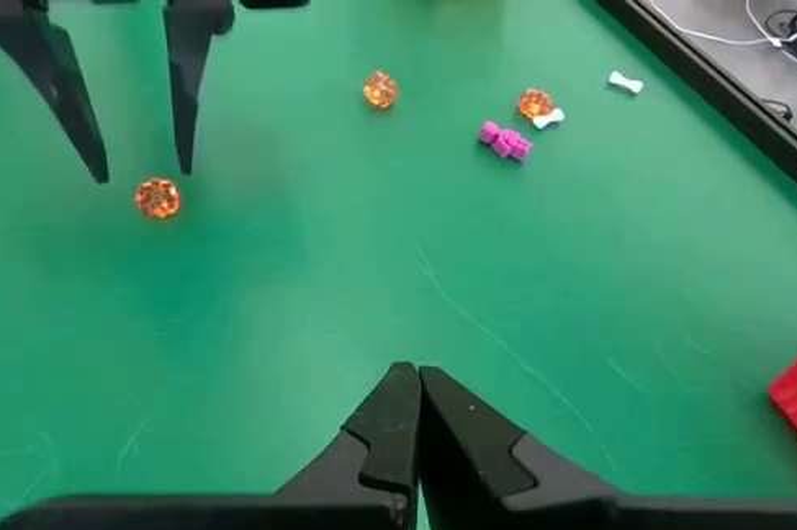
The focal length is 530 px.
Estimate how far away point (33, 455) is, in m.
0.212
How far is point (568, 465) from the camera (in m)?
0.066
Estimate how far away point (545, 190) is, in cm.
34.2
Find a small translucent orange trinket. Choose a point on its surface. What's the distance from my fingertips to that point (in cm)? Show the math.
Where the fingertips would meet: pixel (422, 385), depth ≈ 10.9 cm
Small translucent orange trinket: pixel (157, 197), depth ≈ 28.7 cm
Ahead = object depth - fingertip depth = 28.7 - 10.9 = 17.8 cm
Right of the fingertips ≈ -12.6 cm
Down from the fingertips ≈ -7.1 cm
Total distance = sqrt(ahead^2 + right^2 + down^2) = sqrt(17.8^2 + (-12.6)^2 + (-7.1)^2) = 22.9 cm
